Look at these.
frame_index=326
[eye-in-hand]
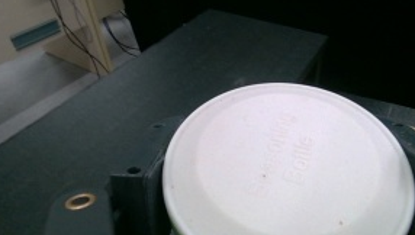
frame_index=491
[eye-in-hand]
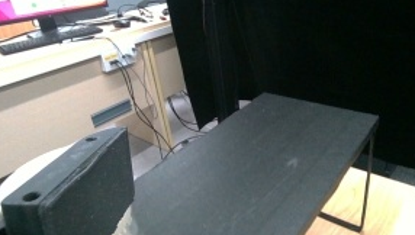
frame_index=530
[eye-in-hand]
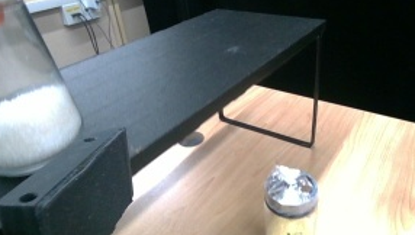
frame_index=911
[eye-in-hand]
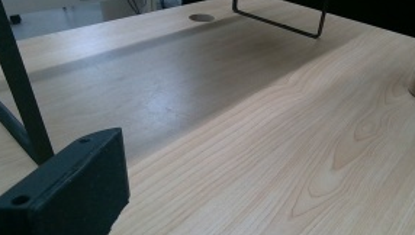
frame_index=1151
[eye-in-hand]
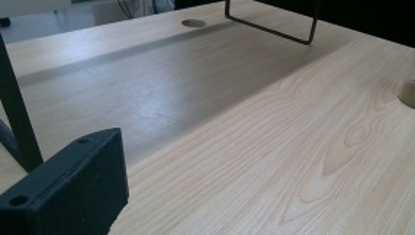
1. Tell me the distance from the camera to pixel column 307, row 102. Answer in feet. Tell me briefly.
The camera is 1.4 feet from pixel column 307, row 102.
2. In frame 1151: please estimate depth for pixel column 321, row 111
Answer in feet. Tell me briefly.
Roughly 1.3 feet from the viewpoint.
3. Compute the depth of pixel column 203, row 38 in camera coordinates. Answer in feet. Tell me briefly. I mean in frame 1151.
2.0 feet.
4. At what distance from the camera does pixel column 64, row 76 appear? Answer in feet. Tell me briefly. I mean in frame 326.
Roughly 7.0 feet.
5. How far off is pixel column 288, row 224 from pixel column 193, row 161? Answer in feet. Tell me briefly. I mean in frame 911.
It's about 0.4 feet.
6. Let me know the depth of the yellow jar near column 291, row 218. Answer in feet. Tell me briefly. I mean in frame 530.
That's 1.1 feet.
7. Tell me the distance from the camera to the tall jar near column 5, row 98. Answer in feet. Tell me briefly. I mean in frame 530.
0.6 feet from the camera.
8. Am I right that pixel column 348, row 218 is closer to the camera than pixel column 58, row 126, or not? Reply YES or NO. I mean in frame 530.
NO
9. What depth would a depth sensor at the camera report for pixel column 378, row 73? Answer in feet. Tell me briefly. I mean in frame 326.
It's 3.4 feet away.
